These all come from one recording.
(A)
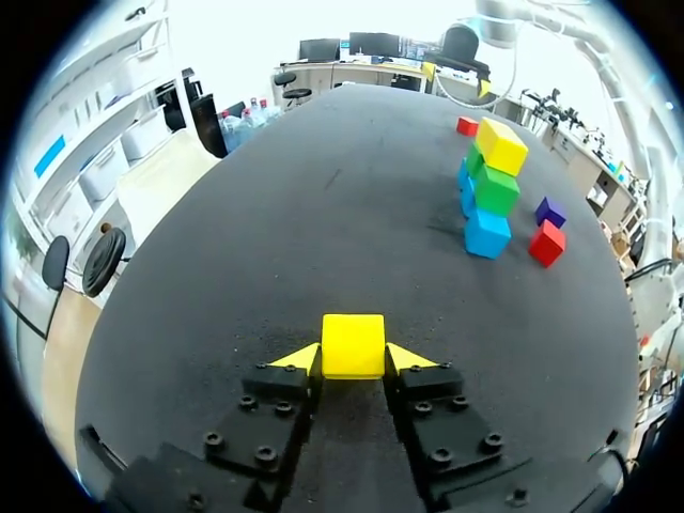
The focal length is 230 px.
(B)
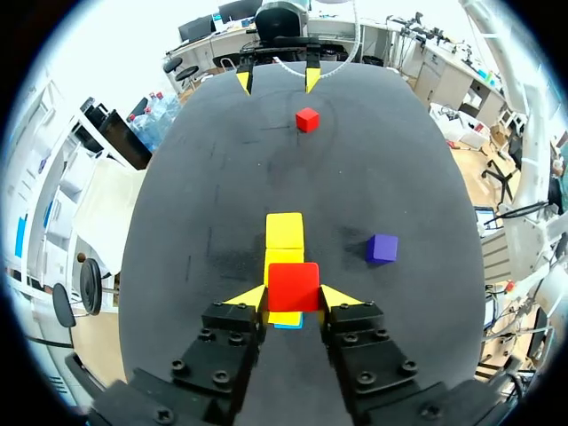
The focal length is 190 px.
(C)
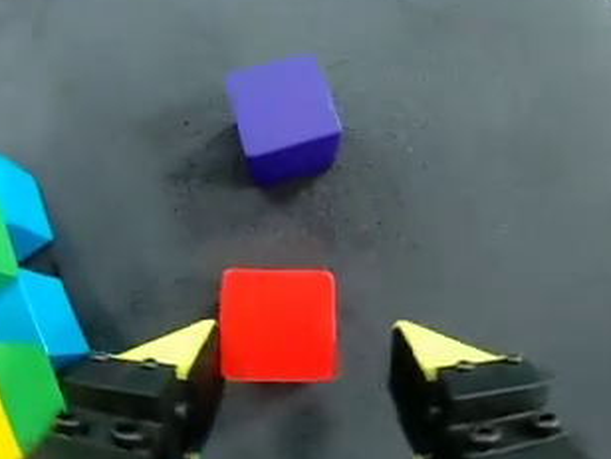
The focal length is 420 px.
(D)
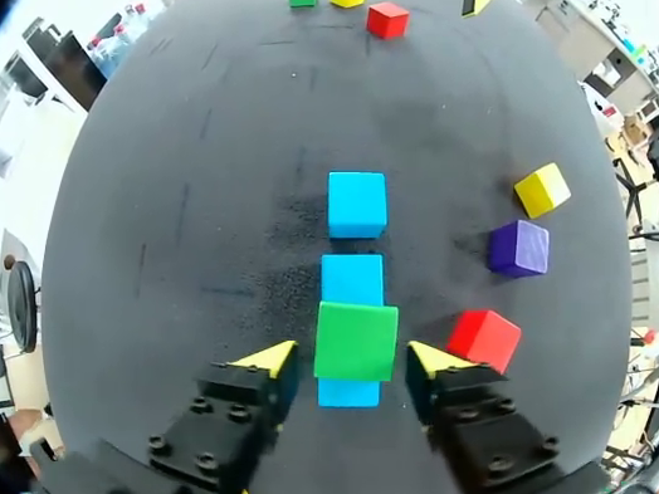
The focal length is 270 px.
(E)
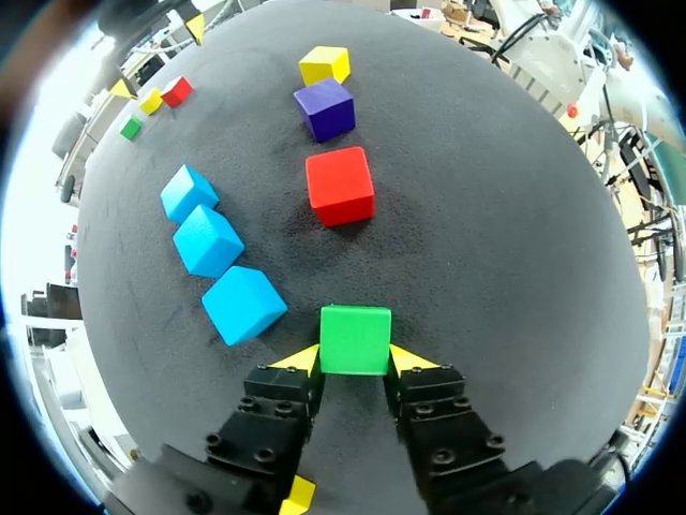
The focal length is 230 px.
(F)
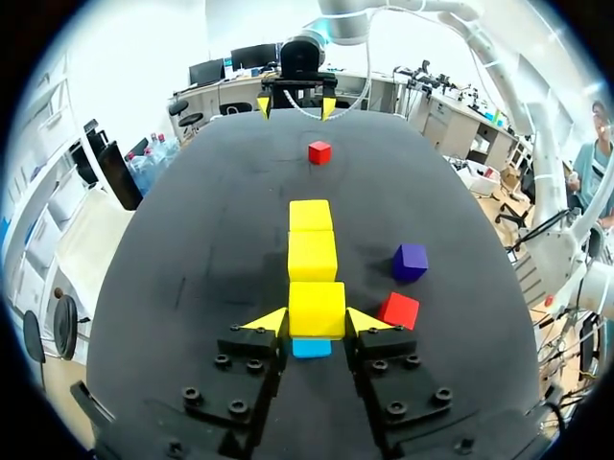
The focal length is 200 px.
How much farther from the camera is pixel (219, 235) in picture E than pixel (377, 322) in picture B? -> 3.6 cm
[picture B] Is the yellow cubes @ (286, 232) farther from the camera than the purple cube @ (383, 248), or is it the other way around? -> the purple cube
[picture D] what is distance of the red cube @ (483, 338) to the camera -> 12.0 cm
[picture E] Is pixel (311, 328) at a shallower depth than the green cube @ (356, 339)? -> no
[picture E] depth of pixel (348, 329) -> 9.1 cm
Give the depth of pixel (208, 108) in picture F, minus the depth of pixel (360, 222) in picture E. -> 223.1 cm
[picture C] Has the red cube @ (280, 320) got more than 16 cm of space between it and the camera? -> no
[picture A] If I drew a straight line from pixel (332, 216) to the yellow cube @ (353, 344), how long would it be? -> 12.1 cm
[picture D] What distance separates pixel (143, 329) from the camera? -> 15.0 cm
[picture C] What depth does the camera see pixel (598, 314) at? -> 13.9 cm
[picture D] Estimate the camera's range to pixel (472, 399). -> 6.4 cm
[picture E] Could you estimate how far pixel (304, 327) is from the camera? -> 12.3 cm
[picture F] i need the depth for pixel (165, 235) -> 24.2 cm
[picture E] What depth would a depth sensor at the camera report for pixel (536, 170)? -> 12.7 cm
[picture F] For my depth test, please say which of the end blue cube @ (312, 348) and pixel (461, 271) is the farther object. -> pixel (461, 271)
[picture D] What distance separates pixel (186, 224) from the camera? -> 16.5 cm
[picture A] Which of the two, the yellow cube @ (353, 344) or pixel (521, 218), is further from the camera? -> pixel (521, 218)
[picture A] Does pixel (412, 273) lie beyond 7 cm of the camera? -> yes
